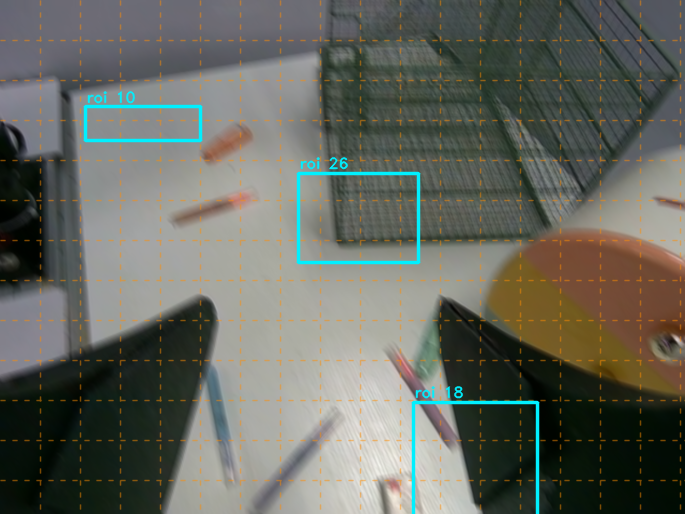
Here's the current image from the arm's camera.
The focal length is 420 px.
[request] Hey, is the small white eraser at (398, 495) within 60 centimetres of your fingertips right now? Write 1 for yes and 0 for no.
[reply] 1
